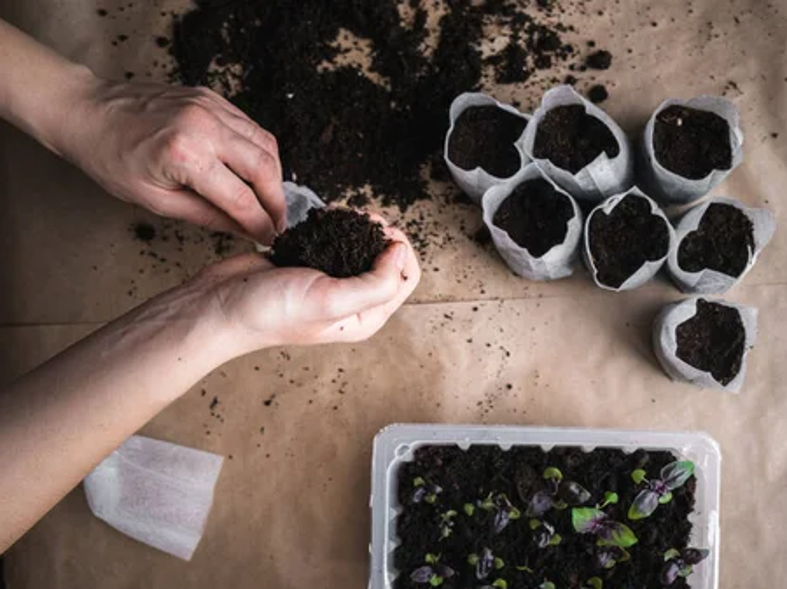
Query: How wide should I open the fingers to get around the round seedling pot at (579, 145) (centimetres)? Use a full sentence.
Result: The real-world width of the round seedling pot at (579, 145) is close to 5.9 cm.
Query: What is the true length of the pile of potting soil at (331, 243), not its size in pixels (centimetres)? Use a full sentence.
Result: The physical length of the pile of potting soil at (331, 243) comes to roughly 6.5 cm.
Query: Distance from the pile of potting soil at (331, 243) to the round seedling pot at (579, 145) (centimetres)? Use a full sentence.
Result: The distance of the round seedling pot at (579, 145) from the pile of potting soil at (331, 243) is about 20.9 cm.
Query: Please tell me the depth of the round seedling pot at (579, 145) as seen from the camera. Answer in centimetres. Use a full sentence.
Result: The round seedling pot at (579, 145) lies at roughly 76.4 cm from the camera.
